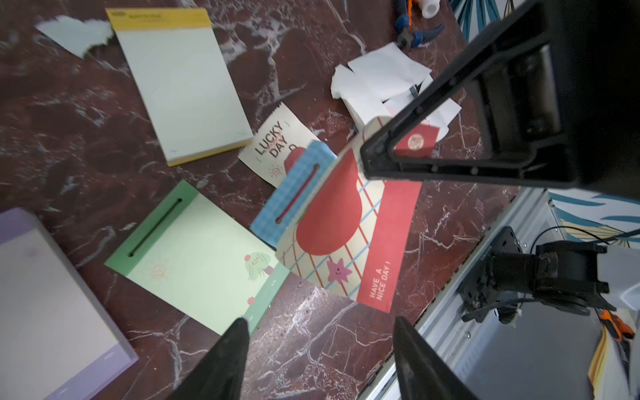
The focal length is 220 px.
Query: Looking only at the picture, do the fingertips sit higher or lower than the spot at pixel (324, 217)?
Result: Lower.
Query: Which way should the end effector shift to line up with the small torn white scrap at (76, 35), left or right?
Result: Left.
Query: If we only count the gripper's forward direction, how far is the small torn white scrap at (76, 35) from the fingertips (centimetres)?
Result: 19.6 cm.
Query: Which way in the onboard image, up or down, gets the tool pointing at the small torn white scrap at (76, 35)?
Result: Up.
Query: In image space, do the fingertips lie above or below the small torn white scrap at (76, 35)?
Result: Below.
